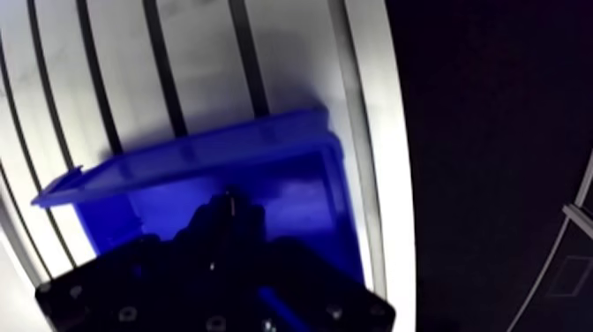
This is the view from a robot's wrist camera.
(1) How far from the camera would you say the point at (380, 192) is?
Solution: 19 cm
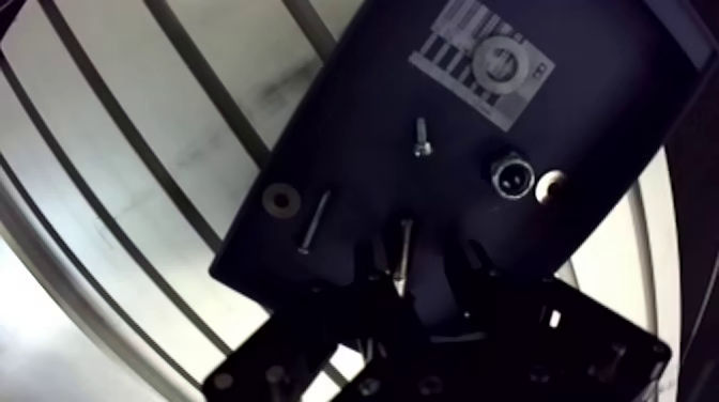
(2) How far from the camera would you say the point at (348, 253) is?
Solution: 19 cm
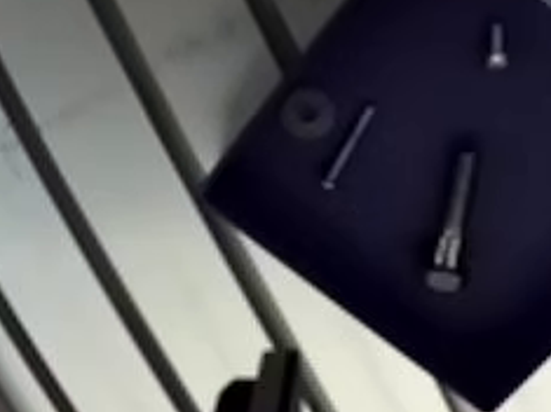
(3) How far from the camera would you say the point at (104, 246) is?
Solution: 34 cm
